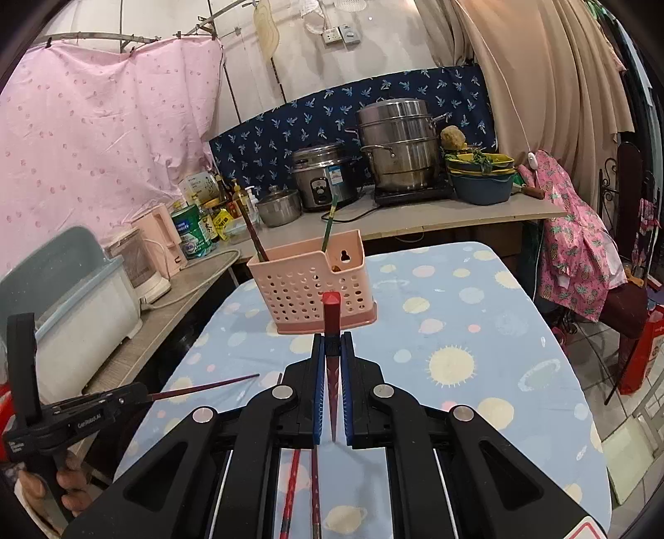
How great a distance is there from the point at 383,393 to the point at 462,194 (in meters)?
0.825

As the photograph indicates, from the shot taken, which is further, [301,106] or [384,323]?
[301,106]

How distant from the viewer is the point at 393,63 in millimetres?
907

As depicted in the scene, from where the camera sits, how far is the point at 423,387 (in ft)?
0.936

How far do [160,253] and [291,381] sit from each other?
83.4cm

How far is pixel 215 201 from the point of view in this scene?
44.66 inches

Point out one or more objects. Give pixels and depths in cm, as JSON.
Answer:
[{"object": "steel steamer", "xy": [396, 141], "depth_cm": 71.8}, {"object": "pink perforated holder", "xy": [307, 286], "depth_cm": 40.2}, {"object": "red chopstick", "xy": [331, 311], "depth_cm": 10.6}, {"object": "rice cooker", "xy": [322, 178], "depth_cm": 91.6}]

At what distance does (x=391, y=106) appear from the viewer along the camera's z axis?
659 mm

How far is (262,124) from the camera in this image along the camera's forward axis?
3.528 ft

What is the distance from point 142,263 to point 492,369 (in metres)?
0.993

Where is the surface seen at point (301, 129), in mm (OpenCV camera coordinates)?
(-151, -707, 1071)

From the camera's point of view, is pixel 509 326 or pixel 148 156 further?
pixel 148 156

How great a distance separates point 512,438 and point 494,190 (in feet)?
2.291

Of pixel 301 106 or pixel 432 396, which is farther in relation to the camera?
pixel 301 106

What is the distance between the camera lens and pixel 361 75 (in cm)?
96.9

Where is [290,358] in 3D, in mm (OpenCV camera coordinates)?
(-70, 128, 395)

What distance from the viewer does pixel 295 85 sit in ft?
3.396

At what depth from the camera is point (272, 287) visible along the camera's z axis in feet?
1.352
